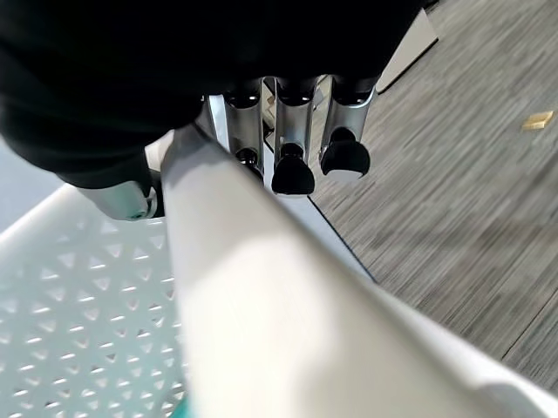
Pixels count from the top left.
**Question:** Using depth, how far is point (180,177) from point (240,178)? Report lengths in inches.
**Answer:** Approx. 0.7 in.

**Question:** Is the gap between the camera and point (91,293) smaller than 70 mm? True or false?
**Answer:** False.

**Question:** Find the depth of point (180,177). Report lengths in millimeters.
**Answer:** Approx. 74 mm.

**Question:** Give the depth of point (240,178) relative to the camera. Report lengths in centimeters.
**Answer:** Approx. 6.8 cm.

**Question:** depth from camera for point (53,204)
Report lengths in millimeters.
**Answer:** Approx. 106 mm.

